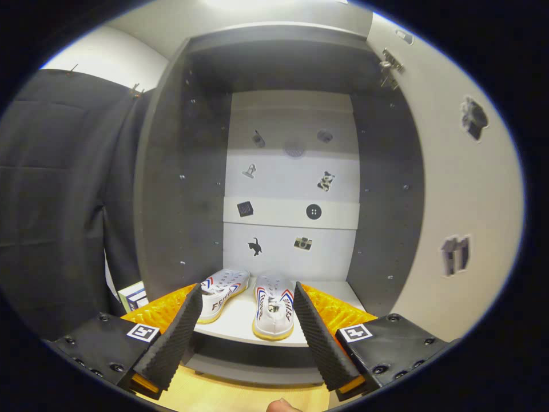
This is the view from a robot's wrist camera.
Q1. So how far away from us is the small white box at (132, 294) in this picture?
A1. Roughly 33.3 centimeters.

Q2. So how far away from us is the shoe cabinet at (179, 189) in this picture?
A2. Roughly 27.1 centimeters.

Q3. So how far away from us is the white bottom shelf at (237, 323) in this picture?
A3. Roughly 24.7 centimeters.

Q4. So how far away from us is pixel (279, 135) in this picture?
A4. Roughly 46.0 centimeters.

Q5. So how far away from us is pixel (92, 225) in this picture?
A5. Roughly 56.1 centimeters.

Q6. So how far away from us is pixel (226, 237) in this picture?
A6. Roughly 45.5 centimeters.

